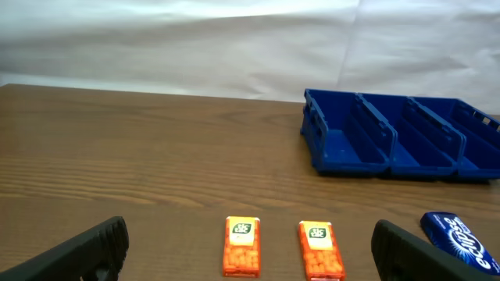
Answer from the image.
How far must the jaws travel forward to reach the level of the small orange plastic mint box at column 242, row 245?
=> approx. 114mm
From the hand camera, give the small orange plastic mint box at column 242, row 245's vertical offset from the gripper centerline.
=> down 138mm
